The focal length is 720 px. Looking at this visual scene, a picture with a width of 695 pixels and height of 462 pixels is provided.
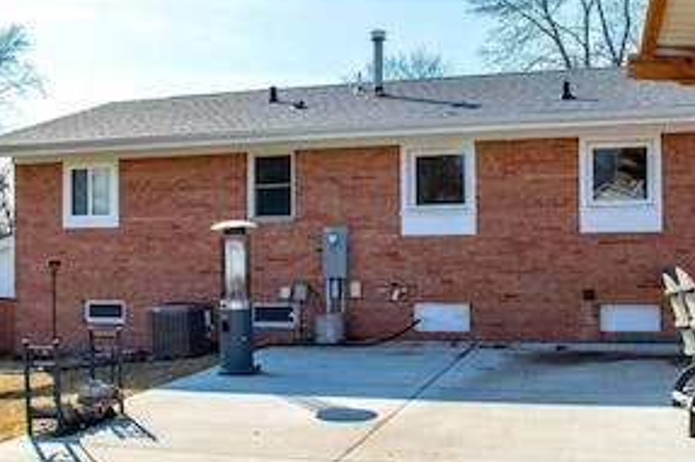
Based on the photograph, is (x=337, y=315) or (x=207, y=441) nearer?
(x=207, y=441)

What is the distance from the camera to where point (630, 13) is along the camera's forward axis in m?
21.8

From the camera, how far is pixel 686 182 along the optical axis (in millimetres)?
9678

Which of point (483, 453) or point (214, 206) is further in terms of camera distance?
point (214, 206)

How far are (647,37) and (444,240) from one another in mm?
5168

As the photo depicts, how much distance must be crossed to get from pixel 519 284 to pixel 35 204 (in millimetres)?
8542

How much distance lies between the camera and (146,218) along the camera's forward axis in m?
12.4

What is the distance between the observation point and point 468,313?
1069cm

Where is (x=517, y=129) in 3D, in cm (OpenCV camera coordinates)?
(245, -145, 1009)

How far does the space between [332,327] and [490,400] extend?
441 centimetres

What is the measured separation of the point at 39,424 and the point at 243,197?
18.7ft

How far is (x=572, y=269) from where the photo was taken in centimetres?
1017

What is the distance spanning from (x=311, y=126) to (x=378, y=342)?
3449 millimetres

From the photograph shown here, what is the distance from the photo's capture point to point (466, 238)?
421 inches

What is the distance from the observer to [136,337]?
1241 centimetres

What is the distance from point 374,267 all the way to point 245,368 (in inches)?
122

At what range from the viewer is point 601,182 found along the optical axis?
33.2 ft

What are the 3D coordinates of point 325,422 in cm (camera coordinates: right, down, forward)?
(-17, 167, 633)

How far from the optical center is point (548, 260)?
10.3m

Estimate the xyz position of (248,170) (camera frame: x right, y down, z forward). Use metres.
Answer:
(-1.57, -0.99, 11.90)

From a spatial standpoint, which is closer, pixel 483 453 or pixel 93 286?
pixel 483 453

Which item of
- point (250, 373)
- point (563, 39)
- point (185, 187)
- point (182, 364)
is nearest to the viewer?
point (250, 373)

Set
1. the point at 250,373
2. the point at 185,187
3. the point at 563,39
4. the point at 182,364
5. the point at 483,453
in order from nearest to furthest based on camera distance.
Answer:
the point at 483,453 → the point at 250,373 → the point at 182,364 → the point at 185,187 → the point at 563,39
